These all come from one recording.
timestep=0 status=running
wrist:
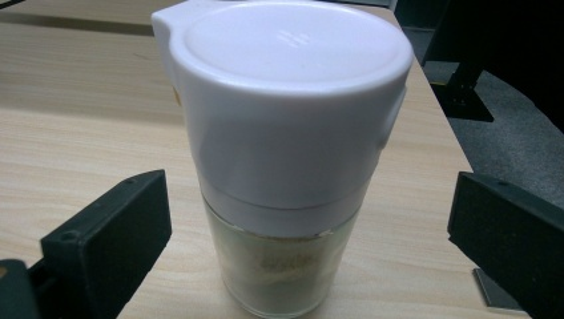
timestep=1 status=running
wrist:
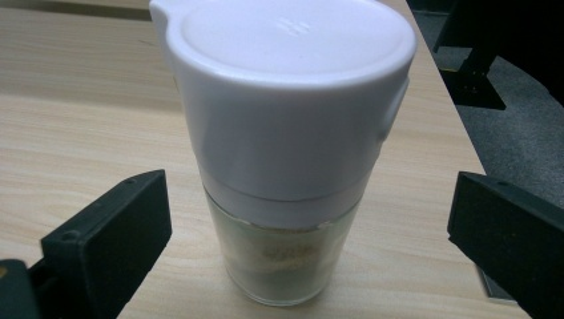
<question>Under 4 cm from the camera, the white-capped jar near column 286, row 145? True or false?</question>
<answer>False.</answer>
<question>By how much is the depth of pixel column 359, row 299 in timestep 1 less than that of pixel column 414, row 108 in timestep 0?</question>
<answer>14.6 cm.</answer>
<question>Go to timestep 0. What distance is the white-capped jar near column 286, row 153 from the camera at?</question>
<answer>~6.7 cm.</answer>
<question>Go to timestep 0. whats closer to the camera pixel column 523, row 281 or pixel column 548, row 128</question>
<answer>Pixel column 523, row 281.</answer>
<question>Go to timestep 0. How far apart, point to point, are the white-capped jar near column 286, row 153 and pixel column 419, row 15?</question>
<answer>~239.5 cm.</answer>
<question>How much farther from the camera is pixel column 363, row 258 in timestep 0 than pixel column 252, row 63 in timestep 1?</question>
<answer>11.4 cm.</answer>
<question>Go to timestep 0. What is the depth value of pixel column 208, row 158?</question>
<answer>~7.8 cm.</answer>
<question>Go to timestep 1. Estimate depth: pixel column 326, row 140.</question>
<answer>~6.7 cm.</answer>
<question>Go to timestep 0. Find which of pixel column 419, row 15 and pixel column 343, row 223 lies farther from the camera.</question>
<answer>Pixel column 419, row 15.</answer>
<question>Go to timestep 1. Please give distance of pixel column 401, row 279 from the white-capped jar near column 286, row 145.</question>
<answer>~13.9 cm.</answer>
